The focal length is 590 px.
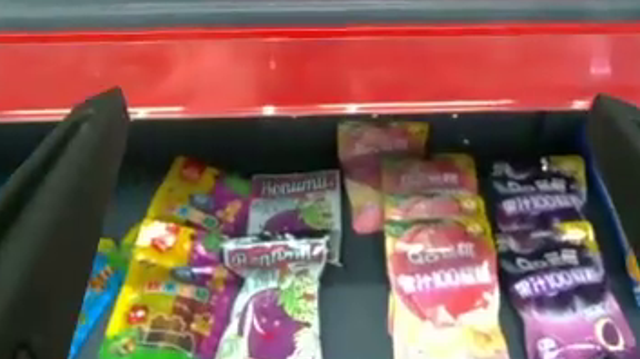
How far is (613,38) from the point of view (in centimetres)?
26.3

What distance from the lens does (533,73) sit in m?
0.27

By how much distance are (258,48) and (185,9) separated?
38 millimetres

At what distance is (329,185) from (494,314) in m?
0.23

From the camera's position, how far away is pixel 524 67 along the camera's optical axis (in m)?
0.27

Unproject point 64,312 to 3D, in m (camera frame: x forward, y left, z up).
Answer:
(0.095, 0.040, -0.021)

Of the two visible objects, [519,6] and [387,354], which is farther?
[387,354]

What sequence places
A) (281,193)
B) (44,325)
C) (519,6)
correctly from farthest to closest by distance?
1. (281,193)
2. (519,6)
3. (44,325)

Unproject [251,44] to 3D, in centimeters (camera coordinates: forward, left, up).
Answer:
(25.7, 3.0, 5.8)

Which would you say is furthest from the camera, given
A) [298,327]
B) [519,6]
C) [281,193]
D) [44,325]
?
[281,193]

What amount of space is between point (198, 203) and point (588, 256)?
1.412 ft

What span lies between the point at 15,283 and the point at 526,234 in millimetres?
646

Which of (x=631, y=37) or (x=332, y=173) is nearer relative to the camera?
(x=631, y=37)

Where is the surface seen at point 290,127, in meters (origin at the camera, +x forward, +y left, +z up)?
(0.724, 0.035, 0.062)

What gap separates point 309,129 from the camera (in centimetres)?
72.9

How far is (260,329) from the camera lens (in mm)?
588

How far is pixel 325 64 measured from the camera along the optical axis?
262mm

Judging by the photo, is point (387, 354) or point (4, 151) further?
point (4, 151)

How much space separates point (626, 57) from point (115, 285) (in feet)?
1.73

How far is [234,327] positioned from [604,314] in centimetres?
36.6

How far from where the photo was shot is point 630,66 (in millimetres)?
269

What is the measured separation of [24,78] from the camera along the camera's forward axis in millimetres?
265

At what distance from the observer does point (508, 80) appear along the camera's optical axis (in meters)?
0.27
